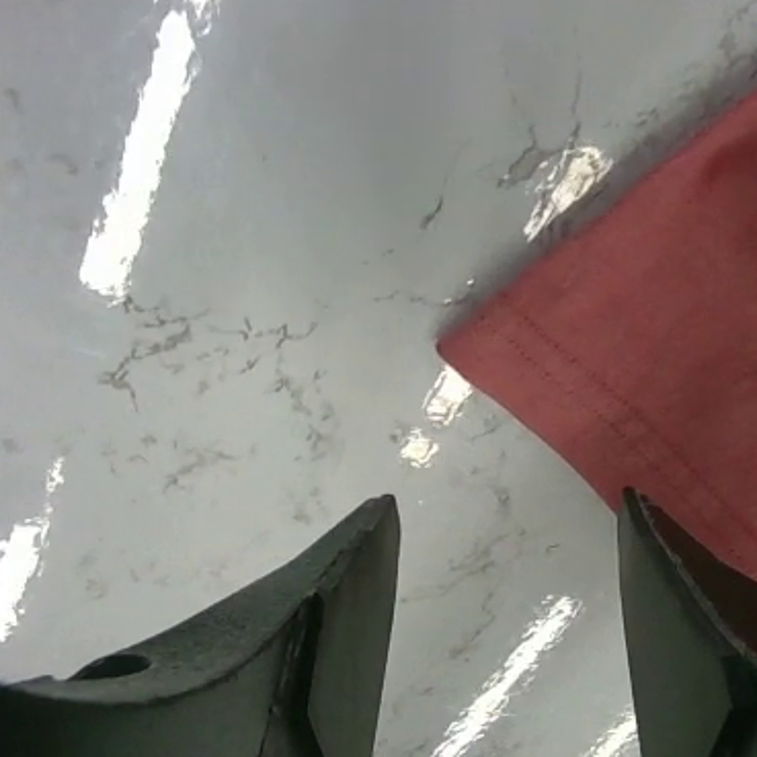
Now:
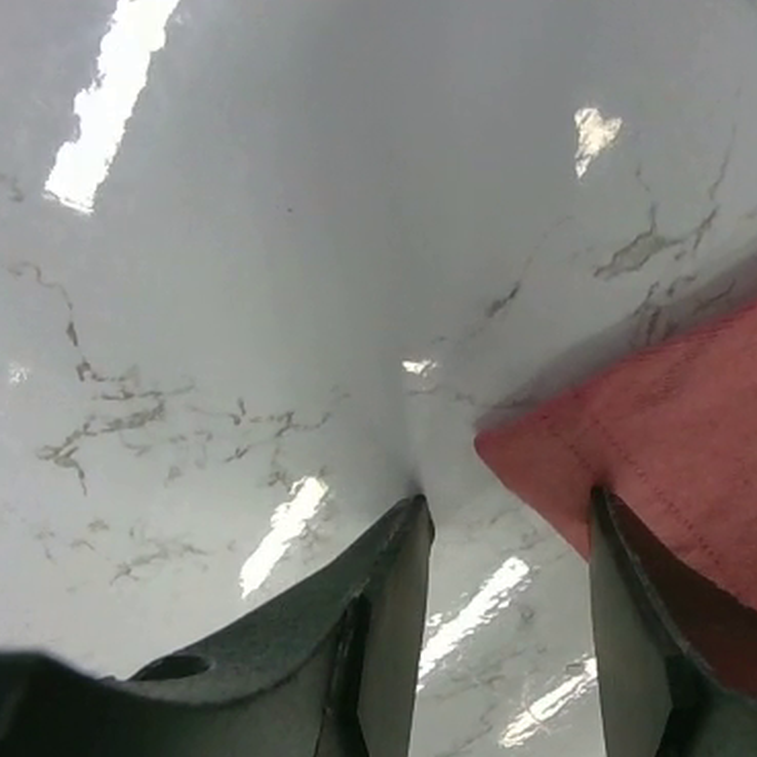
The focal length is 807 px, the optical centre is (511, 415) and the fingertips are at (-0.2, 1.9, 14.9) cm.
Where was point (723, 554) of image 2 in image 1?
[655, 421]
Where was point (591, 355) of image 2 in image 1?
[509, 256]
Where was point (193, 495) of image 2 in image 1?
[219, 405]
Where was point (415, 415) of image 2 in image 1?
[381, 318]
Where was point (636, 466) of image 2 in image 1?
[567, 353]
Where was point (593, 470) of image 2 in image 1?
[533, 361]
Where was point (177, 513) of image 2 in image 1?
[208, 423]
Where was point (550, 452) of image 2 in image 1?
[494, 346]
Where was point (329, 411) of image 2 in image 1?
[314, 321]
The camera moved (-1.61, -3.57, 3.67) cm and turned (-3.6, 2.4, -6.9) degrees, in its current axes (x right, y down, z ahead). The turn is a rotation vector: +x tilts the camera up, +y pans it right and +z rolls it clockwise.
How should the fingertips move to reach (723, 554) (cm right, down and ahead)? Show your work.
Match in image 1: (655, 421)
Lens distortion: small
Without the rotation = (655, 421) rotated by (3.6, -2.4, 6.9) degrees = (622, 386)
Disparity in y = 386 − 554 = -168 px
Pixels from centre = 386 − 415 = -29 px
Depth = (focal length × move down − pixels from centre × move ahead) ÷ disparity = (807 × (-3.57) − (-29) × 3.67) ÷ (-168) = (-2880.99 − (-106.43)) ÷ (-168) = -2774.56 ÷ (-168) = 16.5 cm
Right of the camera = (x − centre x) × depth ÷ focal length = (723 − 511) × 16.5 ÷ 807 = 4.3 cm
Down from the camera = (y − centre y) × depth ÷ focal length = (554 − 415) × 16.5 ÷ 807 = 2.8 cm
From the fingertips = (right, down, depth) − fingertips = (4.3, 2.8, 16.5) − (-0.2, 1.9, 14.9) = (4.5, 0.9, 1.6) cm
Would closing now pinch that exact spot? no
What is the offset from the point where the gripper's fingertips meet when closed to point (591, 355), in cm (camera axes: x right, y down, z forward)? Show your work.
Match in image 1: (509, 256)
Lens distortion: small
Without the rotation = (509, 256) rotated by (3.6, -2.4, 6.9) degrees = (497, 202)
Disparity in y = 202 − 355 = -153 px
Pixels from centre = 202 − 415 = -213 px
Depth = (focal length × move down − pixels from centre × move ahead) ÷ disparity = (807 × (-3.57) − (-213) × 3.67) ÷ (-153) = (-2880.99 − (-781.71)) ÷ (-153) = -2099.28 ÷ (-153) = 13.7 cm
Right of the camera = (x − centre x) × depth ÷ focal length = (591 − 511) × 13.7 ÷ 807 = 1.4 cm
Down from the camera = (y − centre y) × depth ÷ focal length = (355 − 415) × 13.7 ÷ 807 = -1.0 cm
From the fingertips = (right, down, depth) − fingertips = (1.4, -1.0, 13.7) − (-0.2, 1.9, 14.9) = (1.6, -2.9, -1.2) cm
Would closing now pinch that exact spot? no
